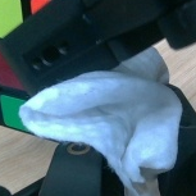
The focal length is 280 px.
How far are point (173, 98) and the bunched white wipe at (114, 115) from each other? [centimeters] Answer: 2.2 cm.
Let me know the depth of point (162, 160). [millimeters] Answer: 87 mm.
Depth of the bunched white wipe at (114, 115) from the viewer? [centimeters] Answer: 9.5 cm.
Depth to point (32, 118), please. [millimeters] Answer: 94 mm.
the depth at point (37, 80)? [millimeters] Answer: 68 mm.
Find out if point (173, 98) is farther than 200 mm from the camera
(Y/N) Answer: N.
